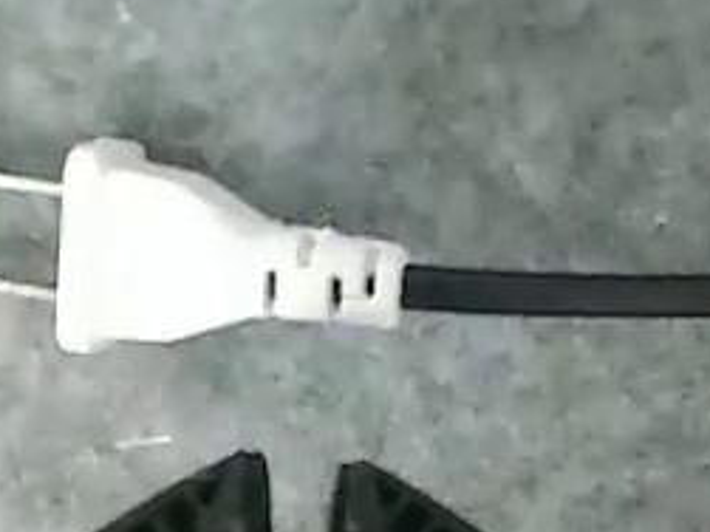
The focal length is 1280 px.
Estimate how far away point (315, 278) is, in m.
0.148
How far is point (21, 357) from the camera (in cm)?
16.6
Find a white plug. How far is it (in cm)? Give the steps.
Location: (168, 258)
Edge pixels: (175, 170), (189, 336)
Size in pixels = sqrt((189 - 175)**2 + (336 - 170)**2) = 167 px
Real size ~ 1.9 cm
Depth = focal length * real size / size in pixels = 1280 * 1.9 / 167 = 14.6 cm
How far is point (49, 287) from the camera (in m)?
0.163
